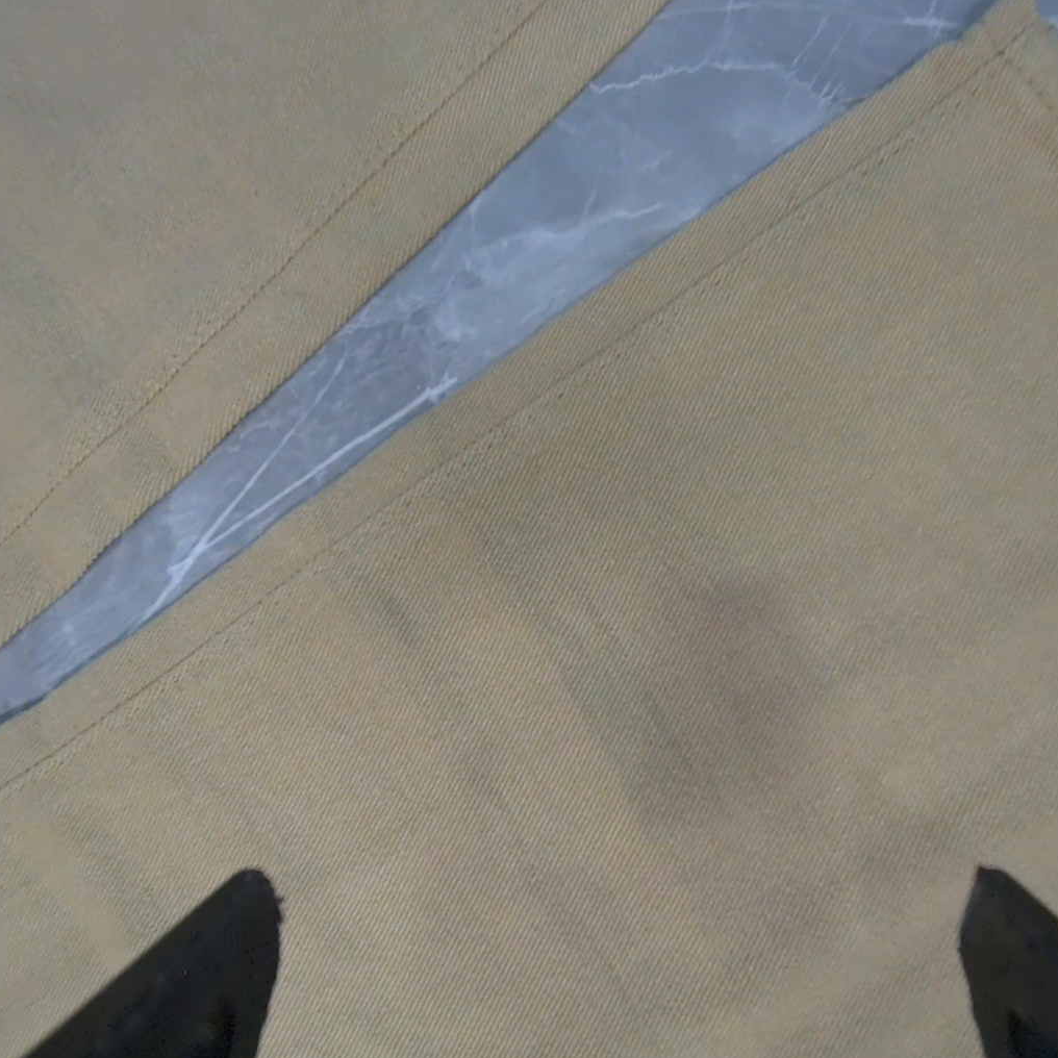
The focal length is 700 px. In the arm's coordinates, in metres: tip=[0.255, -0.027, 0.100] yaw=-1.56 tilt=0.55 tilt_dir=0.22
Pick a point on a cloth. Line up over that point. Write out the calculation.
Cloth: pixel (922, 551)
Where the gripper would land: (668, 741)
Gap right in the picture ≈ 0.067 m
Gap up in the picture ≈ 0.046 m
Picture right, in the arm's axes = (cos(yaw), sin(yaw)) = (cos(-1.56), sin(-1.56)) = (0.011, -1.000)
Picture up, in the arm's axes = (-sin(yaw), cos(yaw)) = (1.000, 0.011)
Move = gap right × picture right + gap up × picture up = 0.067 × (0.011, -1.000) + 0.046 × (1.000, 0.011) = (0.047, -0.066) m
Goal = tip + move = (0.255, -0.027) + (0.047, -0.066) = (0.302, -0.093) m
Distance to move = √(0.047² + (-0.066)²) = 0.081 m
Lined up before the move (within 0.02 m)? 0.081 ≥ 0.02, so no
